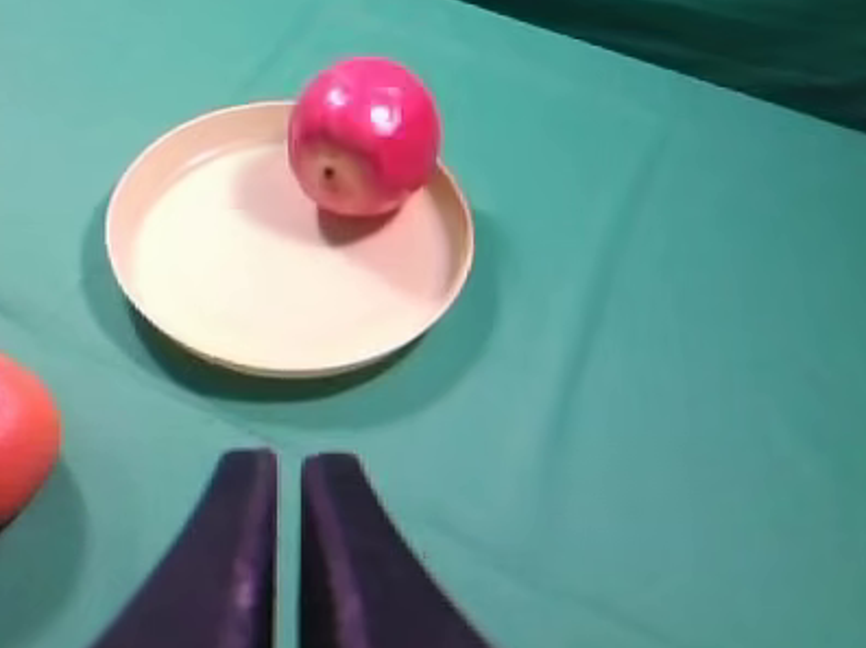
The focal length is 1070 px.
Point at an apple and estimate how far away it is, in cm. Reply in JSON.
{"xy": [365, 138], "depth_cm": 49.4}
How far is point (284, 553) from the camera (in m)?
0.42
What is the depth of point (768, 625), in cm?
43.4
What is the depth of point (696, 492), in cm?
47.1
